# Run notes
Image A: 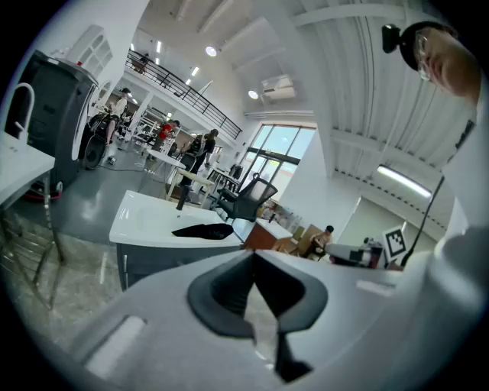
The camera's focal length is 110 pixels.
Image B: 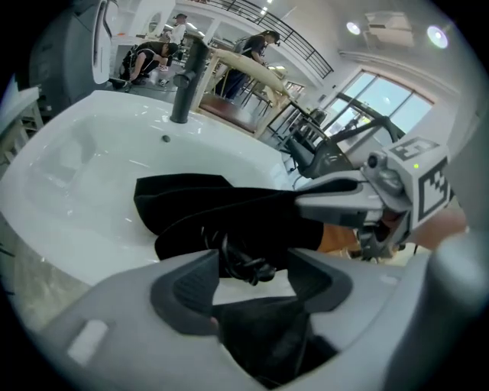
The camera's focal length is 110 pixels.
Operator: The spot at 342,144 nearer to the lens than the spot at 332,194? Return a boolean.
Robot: False
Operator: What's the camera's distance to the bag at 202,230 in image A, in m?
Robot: About 0.68 metres.
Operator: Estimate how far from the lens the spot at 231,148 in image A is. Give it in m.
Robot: About 7.26 metres.
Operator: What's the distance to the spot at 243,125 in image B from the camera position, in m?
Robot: About 0.58 metres.
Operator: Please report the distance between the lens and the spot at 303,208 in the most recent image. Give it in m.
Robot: About 0.14 metres.
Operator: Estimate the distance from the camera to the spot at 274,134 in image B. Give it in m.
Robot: About 2.45 metres.
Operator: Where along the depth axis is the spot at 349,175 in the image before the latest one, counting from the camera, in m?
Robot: About 3.38 metres.
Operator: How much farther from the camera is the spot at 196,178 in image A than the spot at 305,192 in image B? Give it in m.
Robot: 0.92 metres.
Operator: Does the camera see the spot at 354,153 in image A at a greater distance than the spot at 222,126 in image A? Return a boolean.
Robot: False
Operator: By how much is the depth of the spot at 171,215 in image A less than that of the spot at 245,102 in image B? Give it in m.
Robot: 1.91 metres.
